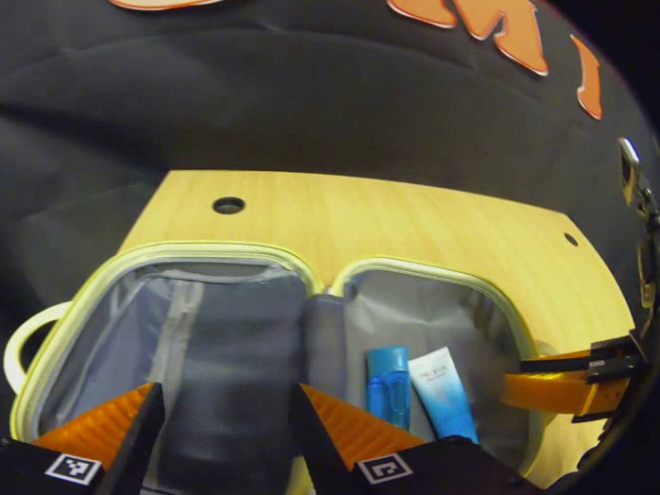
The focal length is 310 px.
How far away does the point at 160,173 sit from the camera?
0.56 m

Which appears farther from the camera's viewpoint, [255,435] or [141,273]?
[141,273]

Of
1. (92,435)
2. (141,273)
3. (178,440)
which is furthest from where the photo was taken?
(141,273)

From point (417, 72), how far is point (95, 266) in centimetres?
86.0

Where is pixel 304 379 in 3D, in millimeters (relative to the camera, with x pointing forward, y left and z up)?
(218, 14, -117)

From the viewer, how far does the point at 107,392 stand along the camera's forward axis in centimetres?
17.7

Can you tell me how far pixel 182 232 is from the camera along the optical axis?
436mm

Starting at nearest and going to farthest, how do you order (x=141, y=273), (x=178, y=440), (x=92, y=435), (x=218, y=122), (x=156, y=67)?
(x=92, y=435)
(x=178, y=440)
(x=141, y=273)
(x=156, y=67)
(x=218, y=122)

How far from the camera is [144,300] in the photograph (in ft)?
0.90

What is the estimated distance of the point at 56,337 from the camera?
0.16 metres

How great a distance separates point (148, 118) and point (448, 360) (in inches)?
24.96

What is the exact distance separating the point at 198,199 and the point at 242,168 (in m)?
0.13

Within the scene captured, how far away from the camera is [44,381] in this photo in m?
0.13

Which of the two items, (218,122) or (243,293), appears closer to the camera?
(243,293)

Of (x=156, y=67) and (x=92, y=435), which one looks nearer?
(x=92, y=435)

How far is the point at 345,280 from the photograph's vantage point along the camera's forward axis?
314 millimetres

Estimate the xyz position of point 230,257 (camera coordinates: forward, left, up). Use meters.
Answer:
(0.318, 0.108, -0.012)

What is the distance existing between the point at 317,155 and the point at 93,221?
0.53 meters

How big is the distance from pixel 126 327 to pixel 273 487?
0.23 metres

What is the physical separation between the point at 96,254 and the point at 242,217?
16.69 inches

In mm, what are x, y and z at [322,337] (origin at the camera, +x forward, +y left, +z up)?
(245, 3, -85)

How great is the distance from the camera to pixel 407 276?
0.34 m

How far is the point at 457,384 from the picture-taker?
281mm
